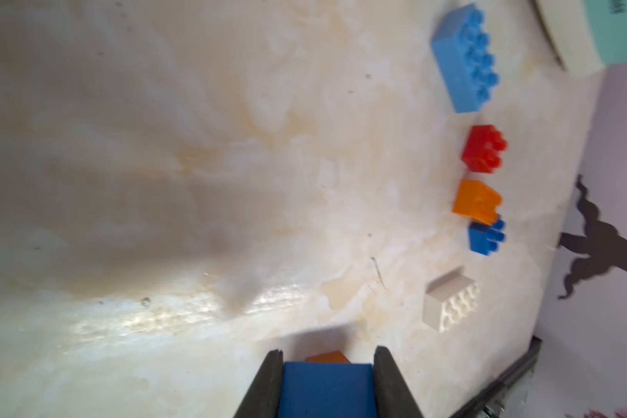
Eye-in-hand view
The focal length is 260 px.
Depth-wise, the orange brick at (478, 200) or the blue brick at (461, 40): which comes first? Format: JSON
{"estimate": "blue brick"}
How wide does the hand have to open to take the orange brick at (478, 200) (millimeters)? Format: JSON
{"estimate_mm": 41}
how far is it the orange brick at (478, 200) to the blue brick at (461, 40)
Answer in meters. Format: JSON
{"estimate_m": 0.123}
